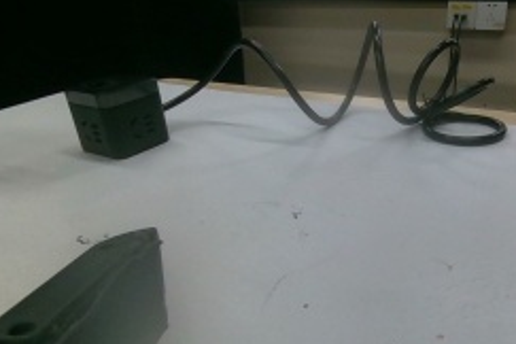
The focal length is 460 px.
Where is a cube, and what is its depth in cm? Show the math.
Pixel: (117, 115)
Edges: (74, 128), (162, 110)
Apparent size = sqrt((162 - 74)**2 + (128 - 110)**2) = 90 px
Actual size ~ 7.4 cm
Distance = focal length * actual size / apparent size = 460 * 7.4 / 90 = 37.8 cm
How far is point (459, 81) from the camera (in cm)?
148.0
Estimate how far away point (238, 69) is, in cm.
160.1
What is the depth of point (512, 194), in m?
0.302
